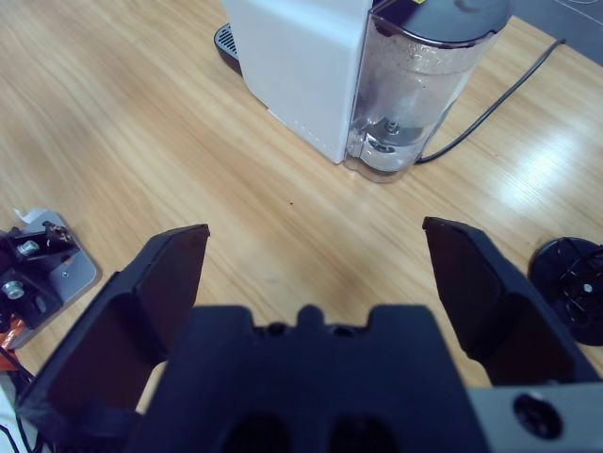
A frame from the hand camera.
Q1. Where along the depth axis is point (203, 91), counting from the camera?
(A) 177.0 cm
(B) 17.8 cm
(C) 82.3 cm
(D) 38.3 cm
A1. D

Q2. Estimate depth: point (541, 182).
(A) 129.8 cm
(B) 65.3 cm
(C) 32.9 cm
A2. C

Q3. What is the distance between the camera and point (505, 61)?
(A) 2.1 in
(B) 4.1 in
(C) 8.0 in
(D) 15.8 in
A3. D

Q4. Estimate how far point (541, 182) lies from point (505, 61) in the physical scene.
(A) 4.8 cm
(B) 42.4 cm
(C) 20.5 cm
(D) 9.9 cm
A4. C

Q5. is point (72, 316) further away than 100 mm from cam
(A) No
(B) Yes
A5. B

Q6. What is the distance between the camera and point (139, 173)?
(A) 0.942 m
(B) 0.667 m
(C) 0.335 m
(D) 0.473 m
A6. C

